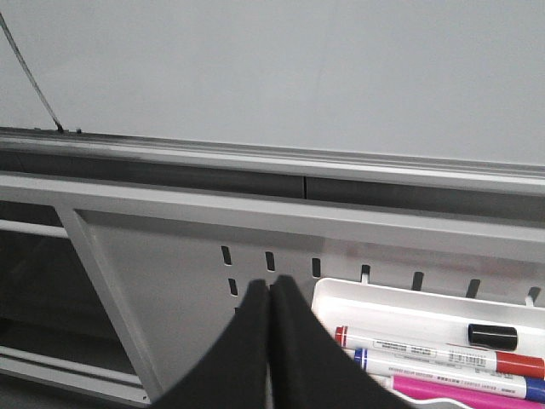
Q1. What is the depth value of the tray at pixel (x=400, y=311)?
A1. The tray at pixel (x=400, y=311) sits about 0.347 metres away.

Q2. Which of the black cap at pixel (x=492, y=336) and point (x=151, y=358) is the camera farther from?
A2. Point (x=151, y=358) is more distant.

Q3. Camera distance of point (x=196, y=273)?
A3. It's roughly 0.393 metres from the lens.

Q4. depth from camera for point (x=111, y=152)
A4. 0.311 metres or so.

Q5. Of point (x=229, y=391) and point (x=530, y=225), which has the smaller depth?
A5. Point (x=229, y=391) is nearer the lens.

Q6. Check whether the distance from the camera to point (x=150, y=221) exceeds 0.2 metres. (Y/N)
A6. Y

